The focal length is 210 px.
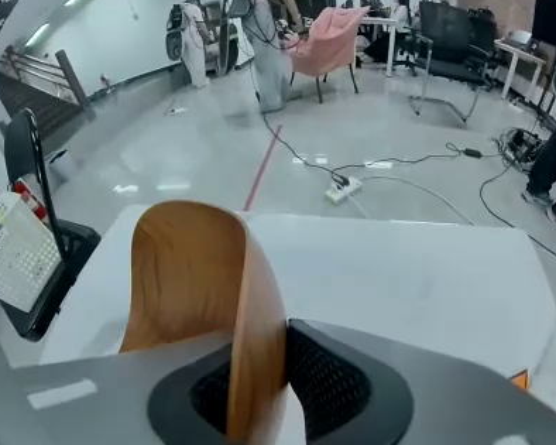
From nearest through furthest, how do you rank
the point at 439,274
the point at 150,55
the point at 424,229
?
the point at 439,274, the point at 424,229, the point at 150,55

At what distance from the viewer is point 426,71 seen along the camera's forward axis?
1.209 metres

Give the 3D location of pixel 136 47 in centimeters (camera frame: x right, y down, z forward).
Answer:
(-290.6, -348.7, 309.8)

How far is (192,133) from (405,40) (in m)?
3.050

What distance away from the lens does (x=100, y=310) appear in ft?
1.110

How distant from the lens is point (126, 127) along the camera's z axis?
7.687 ft

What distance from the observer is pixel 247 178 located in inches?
48.41

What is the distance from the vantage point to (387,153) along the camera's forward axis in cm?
121.2

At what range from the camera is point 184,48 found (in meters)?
2.363

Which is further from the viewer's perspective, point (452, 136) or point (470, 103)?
point (470, 103)

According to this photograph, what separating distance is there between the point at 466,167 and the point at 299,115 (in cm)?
132.4

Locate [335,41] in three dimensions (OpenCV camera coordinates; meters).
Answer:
(0.485, -1.568, 1.469)

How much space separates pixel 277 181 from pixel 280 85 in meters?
1.137

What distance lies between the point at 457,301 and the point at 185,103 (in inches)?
122.38

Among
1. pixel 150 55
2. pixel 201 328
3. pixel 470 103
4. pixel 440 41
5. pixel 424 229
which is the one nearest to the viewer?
pixel 201 328

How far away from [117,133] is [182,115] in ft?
3.264

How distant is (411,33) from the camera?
198.4cm

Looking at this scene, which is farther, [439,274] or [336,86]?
[336,86]

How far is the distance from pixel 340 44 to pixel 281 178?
1.476m

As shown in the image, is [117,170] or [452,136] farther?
[117,170]

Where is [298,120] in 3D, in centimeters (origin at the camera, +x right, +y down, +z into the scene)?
(16.3, -82.8, 162.7)

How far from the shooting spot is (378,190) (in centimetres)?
102.5

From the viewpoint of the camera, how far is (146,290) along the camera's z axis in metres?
0.196
